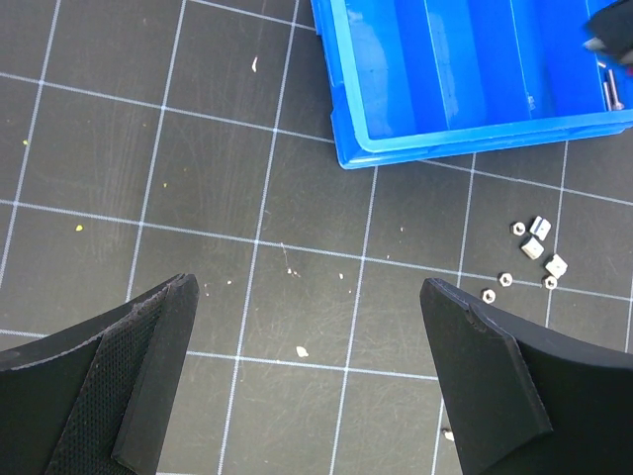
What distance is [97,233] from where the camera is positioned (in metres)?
0.340

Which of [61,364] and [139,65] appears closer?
[61,364]

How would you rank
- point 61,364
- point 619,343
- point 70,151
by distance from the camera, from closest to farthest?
point 61,364
point 70,151
point 619,343

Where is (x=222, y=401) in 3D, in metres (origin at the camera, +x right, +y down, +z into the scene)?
(-0.087, 0.148, 0.353)

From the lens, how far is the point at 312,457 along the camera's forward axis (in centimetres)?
36.5

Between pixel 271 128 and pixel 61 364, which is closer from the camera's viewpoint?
pixel 61 364

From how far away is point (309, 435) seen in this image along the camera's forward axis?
36.5cm

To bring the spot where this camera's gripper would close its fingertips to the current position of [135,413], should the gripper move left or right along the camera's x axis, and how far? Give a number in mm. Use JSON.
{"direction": "left", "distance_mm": 43}

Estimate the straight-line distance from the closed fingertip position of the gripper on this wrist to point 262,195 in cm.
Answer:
23.1

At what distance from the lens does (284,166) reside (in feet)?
1.221

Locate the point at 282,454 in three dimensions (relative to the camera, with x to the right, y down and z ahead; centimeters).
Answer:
(-3.3, 20.1, 36.0)

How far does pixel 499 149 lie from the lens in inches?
16.25

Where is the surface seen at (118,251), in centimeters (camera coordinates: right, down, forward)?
(-17.7, 1.1, 34.3)

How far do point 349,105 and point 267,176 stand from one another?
0.110 metres

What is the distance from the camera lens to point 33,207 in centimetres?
33.2

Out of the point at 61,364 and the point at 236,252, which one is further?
the point at 236,252

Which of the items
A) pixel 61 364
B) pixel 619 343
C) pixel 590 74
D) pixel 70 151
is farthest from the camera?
pixel 619 343

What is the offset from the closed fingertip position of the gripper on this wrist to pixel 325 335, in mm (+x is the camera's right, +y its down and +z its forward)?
(11, 74, 223)

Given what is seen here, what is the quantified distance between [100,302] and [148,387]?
27.4 centimetres

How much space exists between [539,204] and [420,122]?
0.164 meters

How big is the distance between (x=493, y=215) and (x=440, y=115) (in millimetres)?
131

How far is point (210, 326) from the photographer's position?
35.4 cm

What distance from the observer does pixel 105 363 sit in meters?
0.084

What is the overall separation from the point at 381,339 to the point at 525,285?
0.557 feet

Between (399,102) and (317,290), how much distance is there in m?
0.205

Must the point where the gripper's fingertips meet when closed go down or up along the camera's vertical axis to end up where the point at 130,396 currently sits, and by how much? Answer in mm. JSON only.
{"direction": "down", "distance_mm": 21}

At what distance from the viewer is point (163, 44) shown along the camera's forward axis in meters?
0.357
